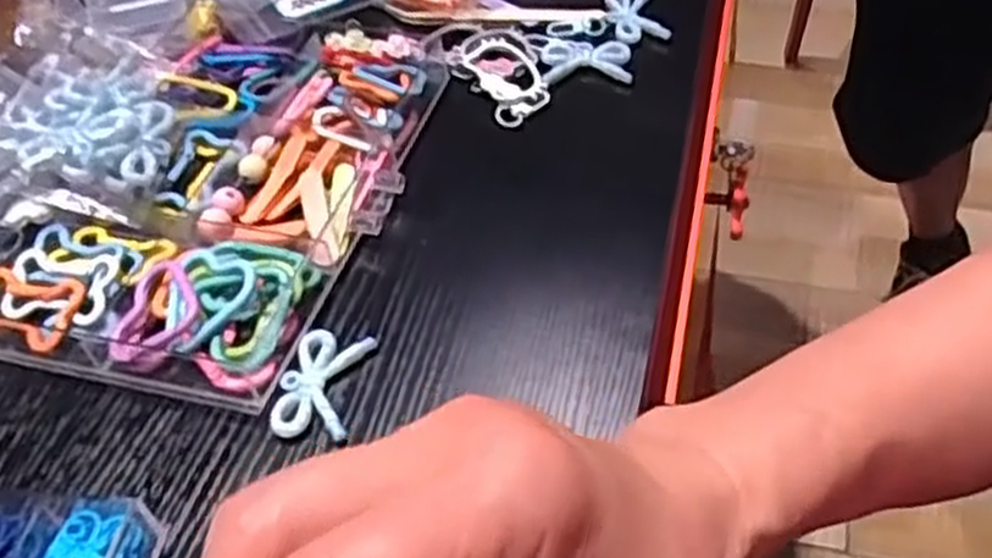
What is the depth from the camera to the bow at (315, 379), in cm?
38.0
